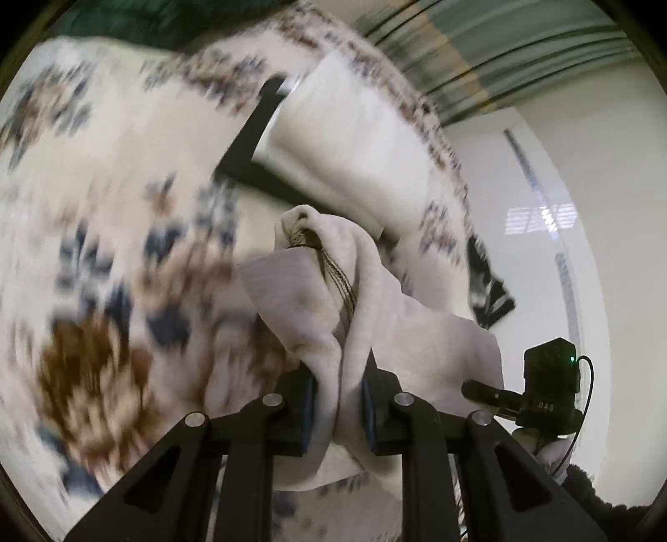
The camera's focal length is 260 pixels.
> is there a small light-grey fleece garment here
Yes
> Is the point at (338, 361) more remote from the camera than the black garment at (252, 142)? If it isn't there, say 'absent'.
No
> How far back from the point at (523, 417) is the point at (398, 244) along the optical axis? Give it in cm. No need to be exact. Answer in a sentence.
The camera's distance to the point at (398, 244) is greater than its distance to the point at (523, 417) by 28 cm.
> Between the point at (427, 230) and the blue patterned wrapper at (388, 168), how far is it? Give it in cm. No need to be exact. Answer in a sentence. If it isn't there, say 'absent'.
absent
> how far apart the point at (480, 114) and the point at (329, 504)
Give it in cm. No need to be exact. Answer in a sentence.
The actual distance between the point at (480, 114) and the point at (329, 504) is close to 169 cm.
